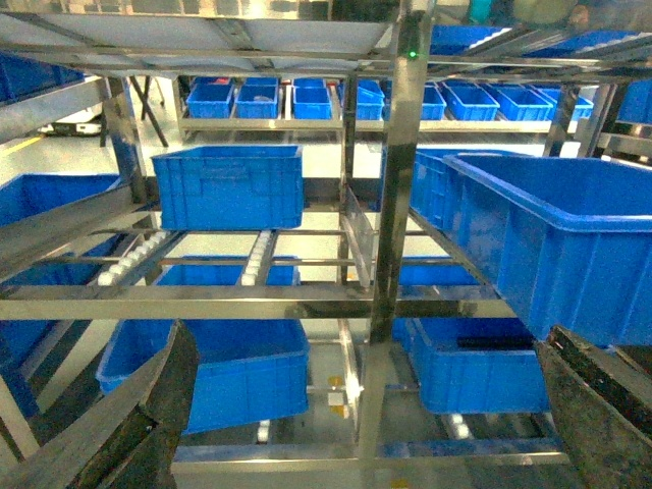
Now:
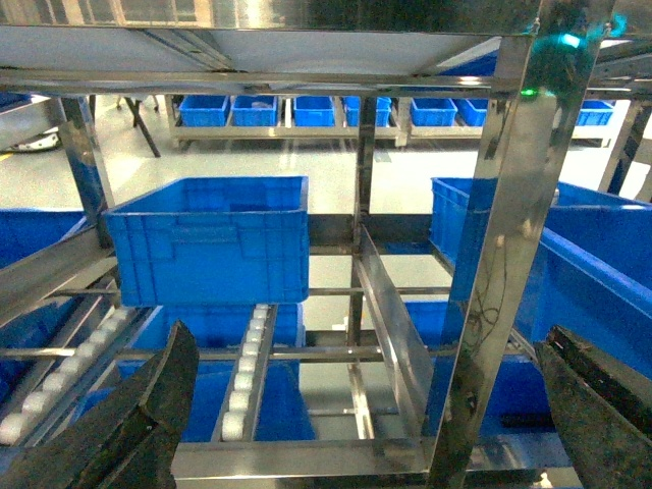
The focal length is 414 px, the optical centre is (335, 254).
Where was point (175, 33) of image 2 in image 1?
[228, 21]
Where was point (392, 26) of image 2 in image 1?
[332, 18]
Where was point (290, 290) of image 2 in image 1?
[287, 219]
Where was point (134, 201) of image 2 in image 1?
[169, 155]
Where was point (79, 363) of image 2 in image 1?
[138, 257]
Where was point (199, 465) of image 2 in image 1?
[227, 298]
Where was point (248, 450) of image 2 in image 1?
[258, 292]
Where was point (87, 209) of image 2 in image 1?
[122, 171]
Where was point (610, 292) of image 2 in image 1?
[490, 191]
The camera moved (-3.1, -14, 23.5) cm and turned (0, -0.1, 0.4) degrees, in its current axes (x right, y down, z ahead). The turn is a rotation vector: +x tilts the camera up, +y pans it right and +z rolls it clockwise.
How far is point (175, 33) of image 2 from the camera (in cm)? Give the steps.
In image 1: (228, 21)
Lens distortion: small
With the camera's turn undone = (228, 21) rotated by (0, 0.1, -0.4) degrees = (227, 22)
Disparity in x = 227 − 175 = 52 px
Pixels from centre = 227 − 335 = -108 px
Depth = (focal length × move right − pixels from centre × move ahead) ÷ disparity = (414 × (-3.1) − (-108) × 23.5) ÷ 52 = (-1283.4 − (-2538)) ÷ 52 = 1254.6 ÷ 52 = 24.1 cm
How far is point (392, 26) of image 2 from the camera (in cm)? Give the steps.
In image 1: (332, 18)
Lens distortion: small
With the camera's turn undone = (332, 18) rotated by (0, 0.1, -0.4) degrees = (331, 18)
Disparity in x = 331 − 392 = -61 px
Pixels from centre = 331 − 335 = -4 px
Depth = (focal length × move right − pixels from centre × move ahead) ÷ disparity = (414 × (-3.1) − (-4) × 23.5) ÷ (-61) = (-1283.4 − (-94)) ÷ (-61) = -1189.4 ÷ (-61) = 19.5 cm
